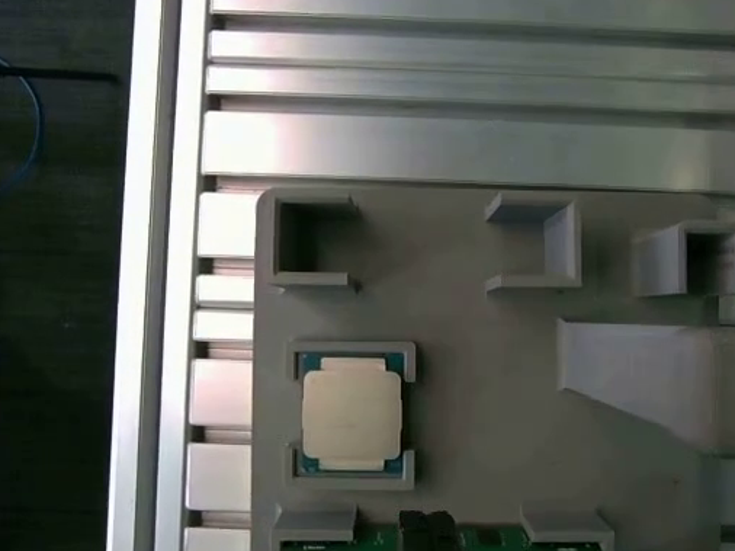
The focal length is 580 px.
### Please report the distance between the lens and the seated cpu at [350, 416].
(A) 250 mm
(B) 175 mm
(A) 250 mm

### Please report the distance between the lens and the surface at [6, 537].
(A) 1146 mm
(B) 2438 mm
(A) 1146 mm

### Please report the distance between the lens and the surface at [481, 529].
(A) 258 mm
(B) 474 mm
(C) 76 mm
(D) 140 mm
(A) 258 mm

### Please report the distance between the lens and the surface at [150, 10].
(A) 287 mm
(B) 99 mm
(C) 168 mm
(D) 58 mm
(A) 287 mm

